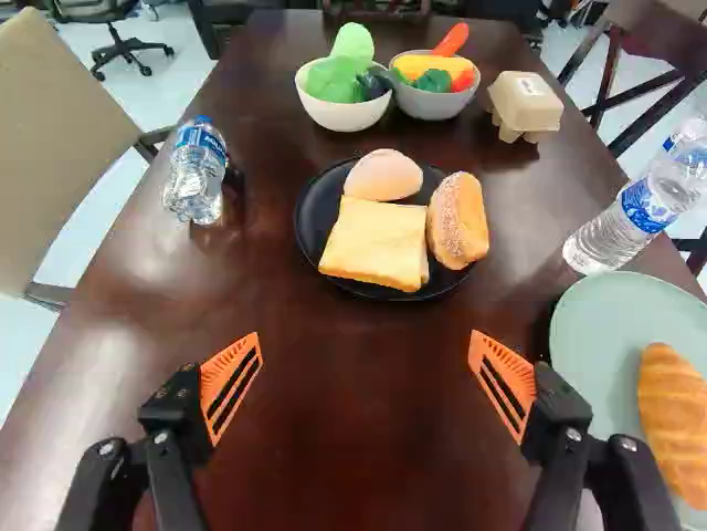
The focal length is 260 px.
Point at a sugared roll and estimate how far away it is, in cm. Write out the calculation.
Position in the image: (458, 219)
Endpoints: (427, 226), (485, 216)
Size in pixels = sqrt((485 - 427)^2 + (226 - 216)^2) = 59 px
Physical size ≈ 7.1 cm
Depth = focal length * physical size / size in pixels = 260 * 7.1 / 59 = 31.3 cm
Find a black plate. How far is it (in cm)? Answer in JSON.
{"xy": [312, 214], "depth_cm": 35.7}
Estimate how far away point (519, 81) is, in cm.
45.6
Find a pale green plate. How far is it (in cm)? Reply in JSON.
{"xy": [597, 333], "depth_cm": 29.0}
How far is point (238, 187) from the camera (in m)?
0.39
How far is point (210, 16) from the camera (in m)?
1.66
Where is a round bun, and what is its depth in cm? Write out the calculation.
Position in the image: (383, 176)
Endpoints: (351, 171), (422, 179)
Size in pixels = sqrt((422 - 351)^2 + (179 - 171)^2) = 71 px
Physical size ≈ 10.1 cm
Depth = focal length * physical size / size in pixels = 260 * 10.1 / 71 = 37.0 cm
